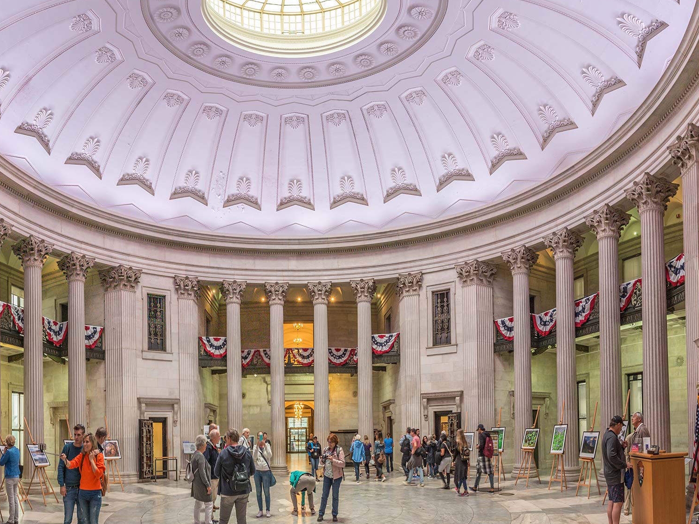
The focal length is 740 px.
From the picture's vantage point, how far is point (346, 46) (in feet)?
85.3

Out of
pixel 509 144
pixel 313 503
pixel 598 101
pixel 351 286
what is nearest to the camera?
pixel 313 503

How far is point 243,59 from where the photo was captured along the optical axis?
26379 millimetres

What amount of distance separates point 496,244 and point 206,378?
1444cm

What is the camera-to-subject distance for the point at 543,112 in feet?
86.0

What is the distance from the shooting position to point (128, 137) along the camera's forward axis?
92.2 ft

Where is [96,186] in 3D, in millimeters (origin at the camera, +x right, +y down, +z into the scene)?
(-9704, -2896, 27912)

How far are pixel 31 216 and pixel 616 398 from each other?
19348 mm

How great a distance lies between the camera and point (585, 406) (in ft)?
102

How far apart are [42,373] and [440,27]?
57.4ft

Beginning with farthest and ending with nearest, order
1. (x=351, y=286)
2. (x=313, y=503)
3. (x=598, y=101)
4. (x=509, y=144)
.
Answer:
(x=351, y=286)
(x=509, y=144)
(x=598, y=101)
(x=313, y=503)

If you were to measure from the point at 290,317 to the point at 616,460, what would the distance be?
95.8 ft

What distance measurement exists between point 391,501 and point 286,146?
17.2 meters

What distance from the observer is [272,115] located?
98.4 ft

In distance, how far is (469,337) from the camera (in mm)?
29568

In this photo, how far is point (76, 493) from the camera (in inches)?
435

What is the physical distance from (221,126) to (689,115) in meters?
17.8

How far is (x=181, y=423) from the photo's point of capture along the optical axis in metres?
29.5

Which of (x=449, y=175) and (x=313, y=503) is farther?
(x=449, y=175)

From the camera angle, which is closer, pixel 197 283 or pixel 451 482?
pixel 451 482

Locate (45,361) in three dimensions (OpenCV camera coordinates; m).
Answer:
(-12.63, 4.15, 30.07)

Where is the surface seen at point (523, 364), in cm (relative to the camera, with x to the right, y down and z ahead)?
(623, 370, 2705)

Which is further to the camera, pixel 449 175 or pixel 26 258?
pixel 449 175
